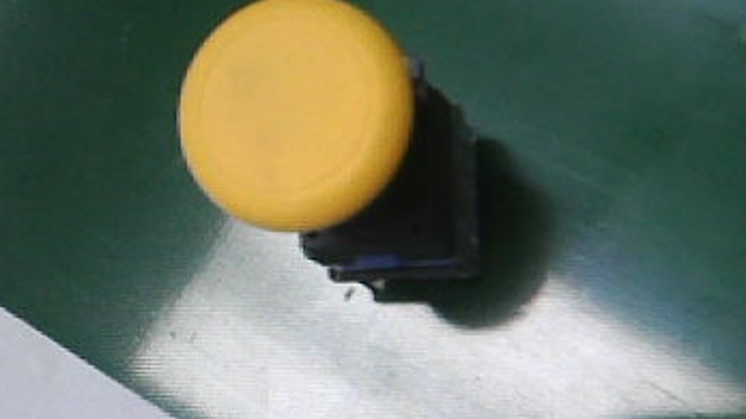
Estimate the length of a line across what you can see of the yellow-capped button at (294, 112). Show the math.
Real size ≈ 3.6 cm
Edge pixels: (179, 112), (413, 112)
Apparent size = 413 - 179 = 234 px
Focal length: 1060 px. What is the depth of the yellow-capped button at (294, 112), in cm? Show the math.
Depth = focal length × real size / apparent size = 1060 × 3.6 / 234 = 16.3 cm
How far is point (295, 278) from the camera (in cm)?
23.8
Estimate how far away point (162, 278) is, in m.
0.243
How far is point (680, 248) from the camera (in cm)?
22.2
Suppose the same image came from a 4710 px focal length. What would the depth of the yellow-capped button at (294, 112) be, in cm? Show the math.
Depth = focal length × real size / apparent size = 4710 × 3.6 / 234 = 72.5 cm
